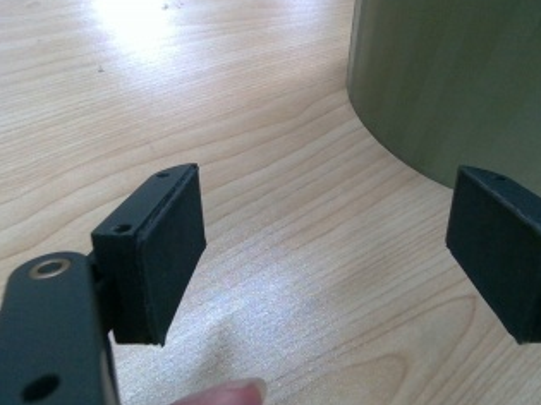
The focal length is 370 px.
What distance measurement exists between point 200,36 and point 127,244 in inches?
8.08

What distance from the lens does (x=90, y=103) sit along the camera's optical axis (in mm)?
201

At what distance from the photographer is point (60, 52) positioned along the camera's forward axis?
228mm

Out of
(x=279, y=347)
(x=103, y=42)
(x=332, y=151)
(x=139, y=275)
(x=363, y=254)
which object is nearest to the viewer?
(x=139, y=275)

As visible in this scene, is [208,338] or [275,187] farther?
[275,187]

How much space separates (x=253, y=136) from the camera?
0.19 metres

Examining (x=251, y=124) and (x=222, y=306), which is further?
(x=251, y=124)

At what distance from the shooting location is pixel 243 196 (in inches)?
6.59

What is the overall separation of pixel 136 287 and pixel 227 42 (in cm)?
20.3

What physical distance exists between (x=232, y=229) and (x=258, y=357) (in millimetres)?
53

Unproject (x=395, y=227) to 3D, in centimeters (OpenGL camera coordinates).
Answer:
(5.5, -1.1, -15.9)

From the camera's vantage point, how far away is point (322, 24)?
0.26m

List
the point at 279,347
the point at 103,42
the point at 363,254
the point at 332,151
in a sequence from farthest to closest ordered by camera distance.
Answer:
1. the point at 103,42
2. the point at 332,151
3. the point at 363,254
4. the point at 279,347

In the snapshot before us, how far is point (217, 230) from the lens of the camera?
0.514 ft

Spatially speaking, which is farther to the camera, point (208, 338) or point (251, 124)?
point (251, 124)

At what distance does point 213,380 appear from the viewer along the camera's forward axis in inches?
4.85

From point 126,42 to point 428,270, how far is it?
0.713 feet

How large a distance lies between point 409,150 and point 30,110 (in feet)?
0.62

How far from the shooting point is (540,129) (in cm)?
12.8

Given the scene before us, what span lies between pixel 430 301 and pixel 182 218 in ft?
0.33

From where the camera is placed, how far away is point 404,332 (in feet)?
0.43

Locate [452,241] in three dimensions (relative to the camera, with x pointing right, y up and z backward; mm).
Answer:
(55, -12, -108)

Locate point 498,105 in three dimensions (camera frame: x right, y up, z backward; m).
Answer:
(0.084, 0.036, -0.129)
